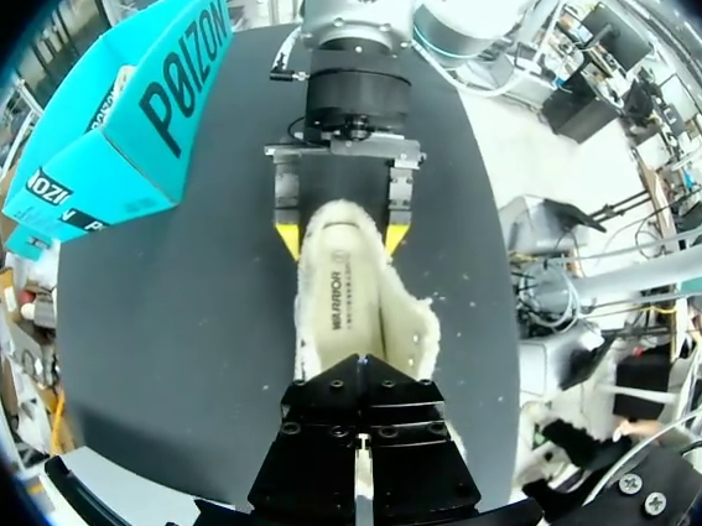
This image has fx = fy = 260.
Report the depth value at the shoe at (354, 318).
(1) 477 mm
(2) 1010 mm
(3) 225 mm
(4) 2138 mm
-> (3)
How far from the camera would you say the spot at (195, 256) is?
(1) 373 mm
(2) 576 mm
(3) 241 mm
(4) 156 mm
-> (3)
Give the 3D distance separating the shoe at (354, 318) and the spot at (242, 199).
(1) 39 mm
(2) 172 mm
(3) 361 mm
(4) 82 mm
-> (2)
